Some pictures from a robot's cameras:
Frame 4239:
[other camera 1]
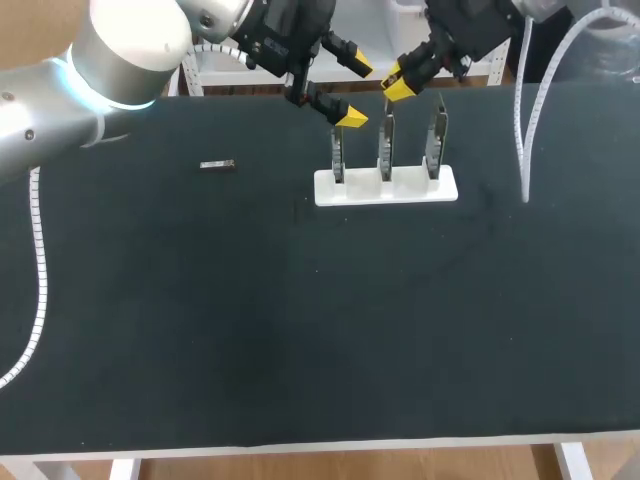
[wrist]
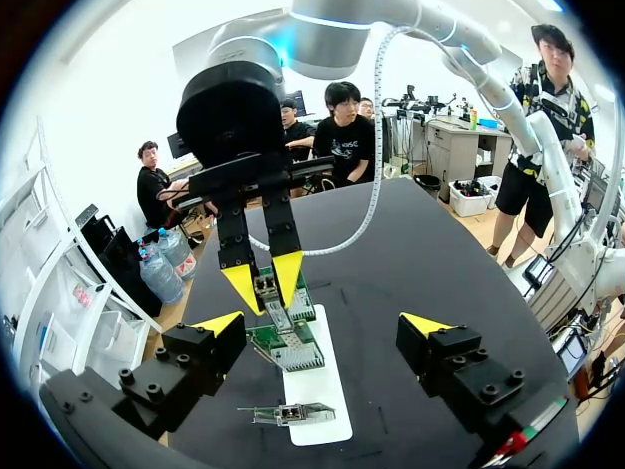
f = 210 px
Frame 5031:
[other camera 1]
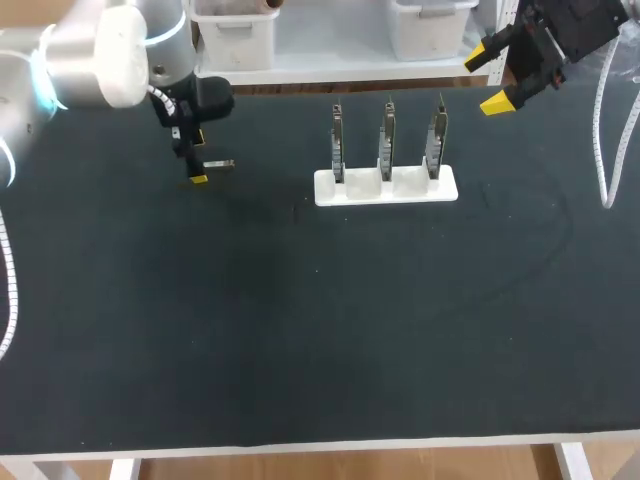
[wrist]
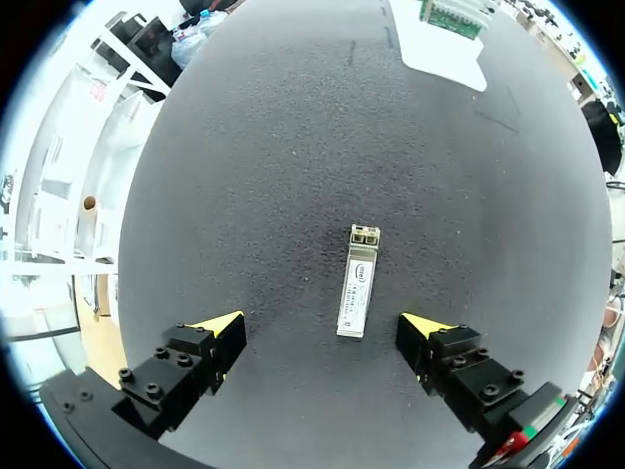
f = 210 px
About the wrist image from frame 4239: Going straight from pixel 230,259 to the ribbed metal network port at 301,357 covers 14.7 centimetres.
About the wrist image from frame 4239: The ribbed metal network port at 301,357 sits 21.8 centimetres from the camera.
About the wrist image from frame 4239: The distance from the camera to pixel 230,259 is 16.1 centimetres.
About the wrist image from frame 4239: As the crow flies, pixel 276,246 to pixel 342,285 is 24.7 centimetres.
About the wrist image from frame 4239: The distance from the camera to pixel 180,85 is 198.0 centimetres.
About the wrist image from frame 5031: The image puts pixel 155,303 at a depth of 12.4 centimetres.
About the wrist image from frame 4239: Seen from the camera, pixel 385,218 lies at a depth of 51.1 centimetres.
